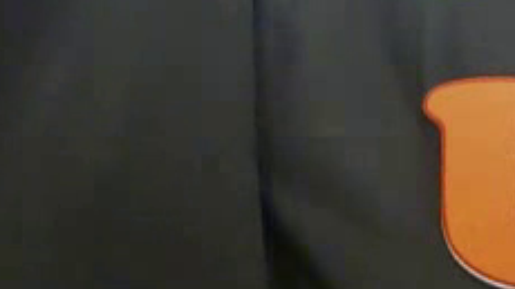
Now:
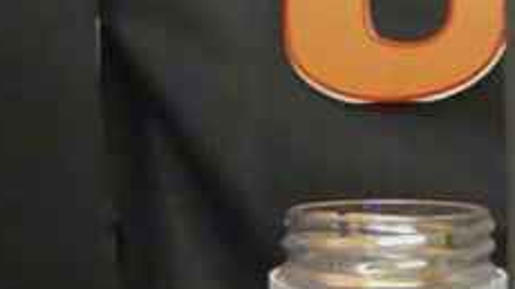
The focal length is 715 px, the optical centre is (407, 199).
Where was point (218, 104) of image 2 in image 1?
[378, 278]
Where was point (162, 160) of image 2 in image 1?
out of view
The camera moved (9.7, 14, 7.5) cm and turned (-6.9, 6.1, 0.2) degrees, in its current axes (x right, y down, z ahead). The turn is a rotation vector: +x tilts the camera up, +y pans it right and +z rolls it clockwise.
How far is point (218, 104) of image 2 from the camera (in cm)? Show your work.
In image 1: (378, 278)
Lens distortion: too large to triangulate
Depth by eye ≈ 86.3 cm
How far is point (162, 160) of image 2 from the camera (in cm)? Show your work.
In image 1: out of view, so can't triangulate
Depth by eye ≈ 89.4 cm
